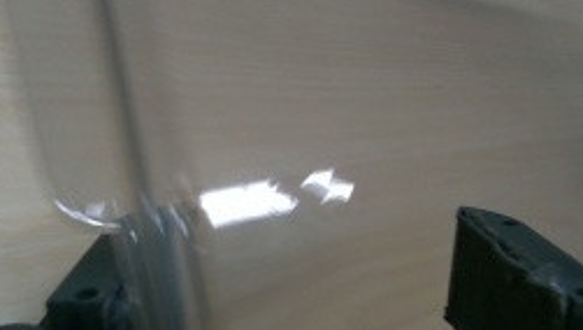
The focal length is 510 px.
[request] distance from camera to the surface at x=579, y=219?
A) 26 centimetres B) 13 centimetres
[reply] A
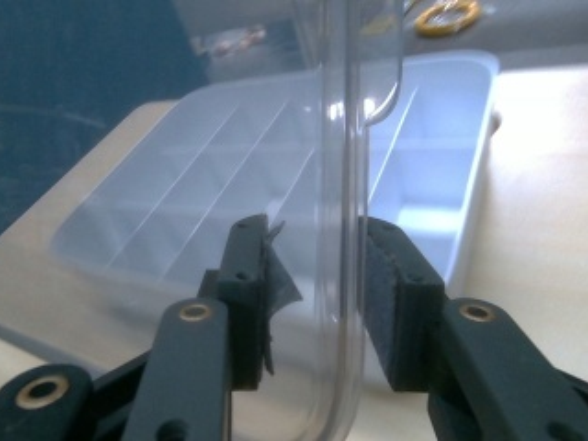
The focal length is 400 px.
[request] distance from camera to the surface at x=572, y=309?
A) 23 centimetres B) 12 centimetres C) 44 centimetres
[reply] A
